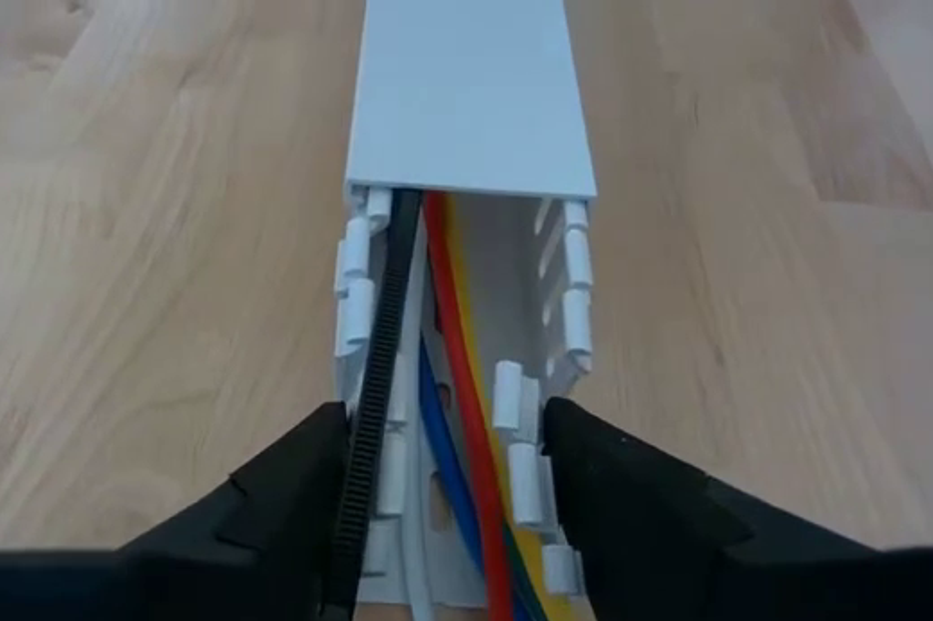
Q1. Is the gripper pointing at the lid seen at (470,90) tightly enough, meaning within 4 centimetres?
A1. No.

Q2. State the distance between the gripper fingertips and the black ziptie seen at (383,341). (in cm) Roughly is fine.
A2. 2 centimetres from the fingertips.

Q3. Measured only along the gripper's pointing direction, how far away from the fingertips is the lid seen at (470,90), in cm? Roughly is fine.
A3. Roughly 4 centimetres.

